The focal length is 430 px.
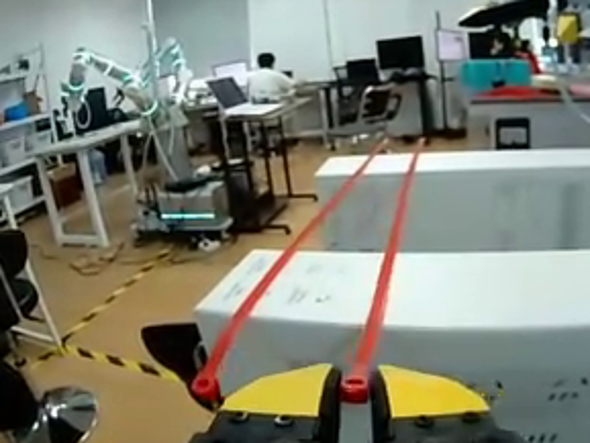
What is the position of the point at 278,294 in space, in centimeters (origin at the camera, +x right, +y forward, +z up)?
(-0.7, 17.9, -3.1)

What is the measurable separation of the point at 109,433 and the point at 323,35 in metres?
5.105

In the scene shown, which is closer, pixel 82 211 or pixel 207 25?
pixel 82 211

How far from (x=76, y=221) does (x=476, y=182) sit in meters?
3.832

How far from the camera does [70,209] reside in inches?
157.66

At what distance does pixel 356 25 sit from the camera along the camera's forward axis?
16.000ft

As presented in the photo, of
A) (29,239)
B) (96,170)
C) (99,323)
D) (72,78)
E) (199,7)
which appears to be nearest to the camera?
(99,323)

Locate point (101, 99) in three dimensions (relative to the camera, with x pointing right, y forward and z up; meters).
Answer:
(-2.140, 4.224, 1.258)

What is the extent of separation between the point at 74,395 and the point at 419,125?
449.0 cm

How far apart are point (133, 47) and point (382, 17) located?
3.630m

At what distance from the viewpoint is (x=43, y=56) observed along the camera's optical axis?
3.992 metres

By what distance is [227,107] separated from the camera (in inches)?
97.73

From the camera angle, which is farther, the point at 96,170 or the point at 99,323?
the point at 96,170

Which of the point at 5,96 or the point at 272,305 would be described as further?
the point at 5,96

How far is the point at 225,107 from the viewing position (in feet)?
8.088

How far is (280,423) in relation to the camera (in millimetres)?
90

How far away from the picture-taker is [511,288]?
0.498ft

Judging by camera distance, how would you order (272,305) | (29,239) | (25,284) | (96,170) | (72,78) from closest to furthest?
(272,305)
(25,284)
(72,78)
(29,239)
(96,170)

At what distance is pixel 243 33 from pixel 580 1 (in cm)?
572.0

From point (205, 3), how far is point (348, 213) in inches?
241.90

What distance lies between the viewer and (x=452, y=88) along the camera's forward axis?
179.77 inches

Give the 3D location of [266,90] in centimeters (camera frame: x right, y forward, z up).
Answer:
(-33.8, 462.1, 142.8)

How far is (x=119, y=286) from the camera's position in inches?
88.63
